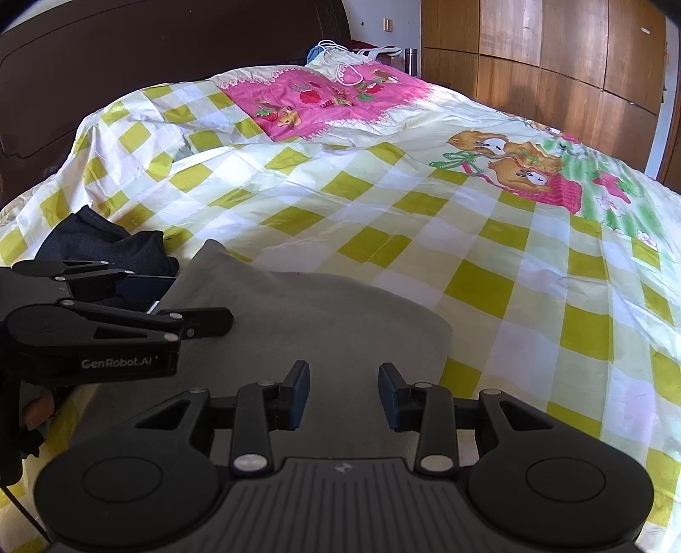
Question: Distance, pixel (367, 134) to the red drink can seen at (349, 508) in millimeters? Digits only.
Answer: not in the image

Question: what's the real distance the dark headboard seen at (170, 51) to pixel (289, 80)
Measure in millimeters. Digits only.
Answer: 379

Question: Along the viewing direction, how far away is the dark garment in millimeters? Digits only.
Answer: 267

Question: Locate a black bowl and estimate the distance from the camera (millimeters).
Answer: black bowl not found

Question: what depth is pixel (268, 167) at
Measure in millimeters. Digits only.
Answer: 442

